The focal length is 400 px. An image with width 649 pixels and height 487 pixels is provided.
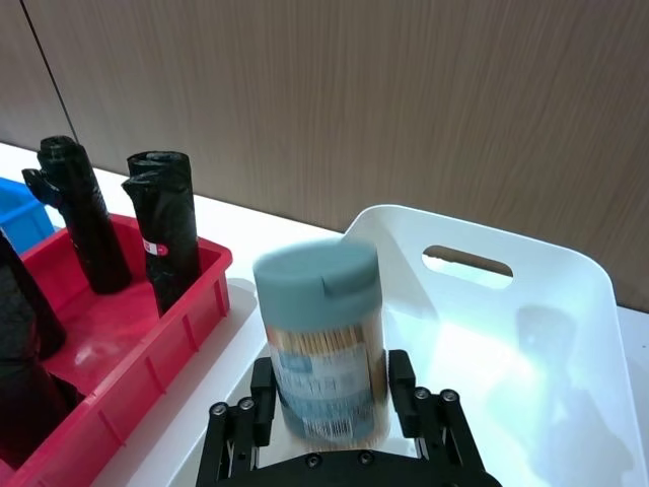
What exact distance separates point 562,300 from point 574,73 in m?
0.18

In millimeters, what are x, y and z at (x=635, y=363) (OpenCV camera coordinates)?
(291, 111, 368)

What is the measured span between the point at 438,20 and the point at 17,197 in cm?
48.0

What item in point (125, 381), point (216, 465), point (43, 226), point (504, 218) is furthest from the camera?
point (43, 226)

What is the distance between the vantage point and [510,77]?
0.34 metres

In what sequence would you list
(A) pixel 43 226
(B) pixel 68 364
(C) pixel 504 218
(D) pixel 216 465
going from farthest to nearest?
(A) pixel 43 226
(C) pixel 504 218
(B) pixel 68 364
(D) pixel 216 465

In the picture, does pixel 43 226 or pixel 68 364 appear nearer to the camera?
pixel 68 364

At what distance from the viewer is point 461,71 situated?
13.86 inches

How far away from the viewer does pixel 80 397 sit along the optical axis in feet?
0.98

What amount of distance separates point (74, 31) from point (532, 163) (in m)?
0.56

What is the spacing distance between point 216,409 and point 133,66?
0.49m

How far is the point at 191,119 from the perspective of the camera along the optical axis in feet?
1.67

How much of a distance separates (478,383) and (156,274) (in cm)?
29.4

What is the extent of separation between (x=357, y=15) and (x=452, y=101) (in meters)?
0.12

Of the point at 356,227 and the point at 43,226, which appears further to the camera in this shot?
the point at 43,226

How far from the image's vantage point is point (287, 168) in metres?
0.49

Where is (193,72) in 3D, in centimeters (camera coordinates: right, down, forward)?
(-15.2, -20.1, 46.6)

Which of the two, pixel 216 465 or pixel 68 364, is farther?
pixel 68 364

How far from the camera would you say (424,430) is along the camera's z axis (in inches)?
5.07

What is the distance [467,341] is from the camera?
0.37 m

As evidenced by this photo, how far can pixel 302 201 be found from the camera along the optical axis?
51.4 cm

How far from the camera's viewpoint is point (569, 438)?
10.72 inches

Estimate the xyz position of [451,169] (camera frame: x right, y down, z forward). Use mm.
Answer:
(133, -76, 409)
